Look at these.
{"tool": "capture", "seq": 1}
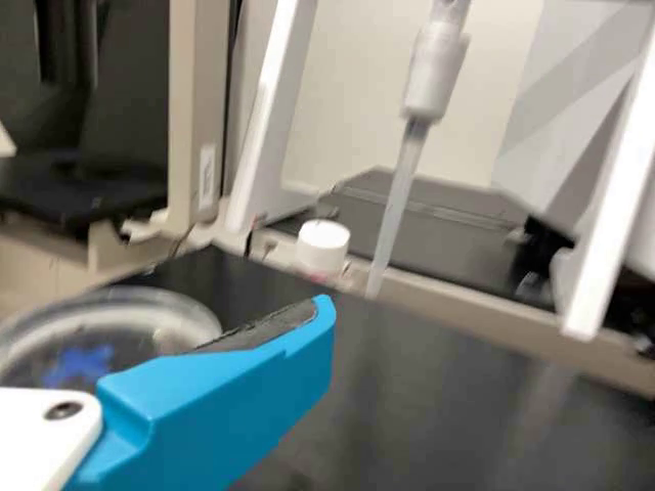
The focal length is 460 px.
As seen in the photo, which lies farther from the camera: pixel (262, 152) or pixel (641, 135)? Pixel (262, 152).
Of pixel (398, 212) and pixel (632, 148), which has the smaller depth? Pixel (632, 148).
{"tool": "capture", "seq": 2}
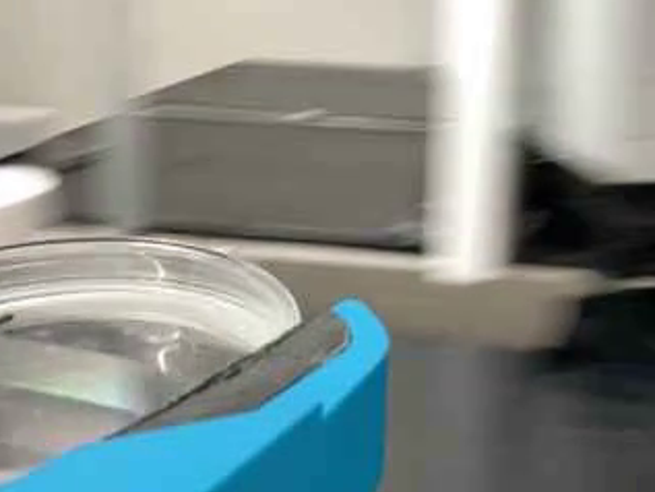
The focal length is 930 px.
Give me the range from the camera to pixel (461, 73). 0.330 m.
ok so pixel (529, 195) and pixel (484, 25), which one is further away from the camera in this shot Pixel (529, 195).
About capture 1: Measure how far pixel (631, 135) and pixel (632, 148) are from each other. 0.008 m.
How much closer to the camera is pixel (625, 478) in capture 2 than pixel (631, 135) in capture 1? 0.052 m.
